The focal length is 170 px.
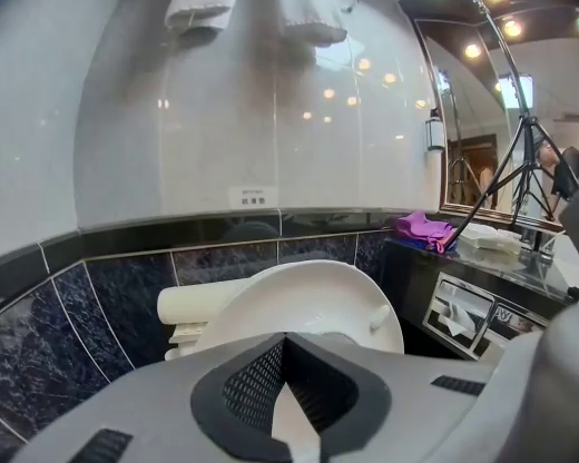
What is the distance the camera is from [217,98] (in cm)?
28.1

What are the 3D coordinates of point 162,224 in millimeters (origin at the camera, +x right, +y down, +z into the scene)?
(-252, -19, 285)

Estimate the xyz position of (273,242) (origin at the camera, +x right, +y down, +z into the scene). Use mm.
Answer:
(-36, 24, 374)

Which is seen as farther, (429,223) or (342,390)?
(429,223)

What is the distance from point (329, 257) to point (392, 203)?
0.276 meters

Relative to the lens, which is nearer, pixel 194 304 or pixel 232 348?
pixel 232 348

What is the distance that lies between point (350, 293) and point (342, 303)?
16 mm

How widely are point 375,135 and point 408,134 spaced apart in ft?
0.555

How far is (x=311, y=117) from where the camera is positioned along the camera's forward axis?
35.3cm

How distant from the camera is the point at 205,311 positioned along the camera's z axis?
26.5 centimetres

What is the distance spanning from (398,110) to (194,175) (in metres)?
0.624

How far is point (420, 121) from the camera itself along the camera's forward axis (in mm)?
482

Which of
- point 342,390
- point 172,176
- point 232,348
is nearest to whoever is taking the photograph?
point 342,390

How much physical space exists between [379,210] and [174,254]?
0.539 meters

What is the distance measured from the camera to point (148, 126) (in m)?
0.244

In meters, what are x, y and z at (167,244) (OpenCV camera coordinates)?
(-0.248, 0.022, 0.295)

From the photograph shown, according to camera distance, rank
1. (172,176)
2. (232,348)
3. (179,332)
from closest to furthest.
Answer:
(232,348), (179,332), (172,176)

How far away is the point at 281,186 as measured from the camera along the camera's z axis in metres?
0.359

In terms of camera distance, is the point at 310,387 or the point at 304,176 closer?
the point at 310,387

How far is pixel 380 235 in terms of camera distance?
1.605 ft

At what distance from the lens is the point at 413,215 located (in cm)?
49.8

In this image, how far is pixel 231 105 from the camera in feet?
0.960

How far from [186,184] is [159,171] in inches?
2.38
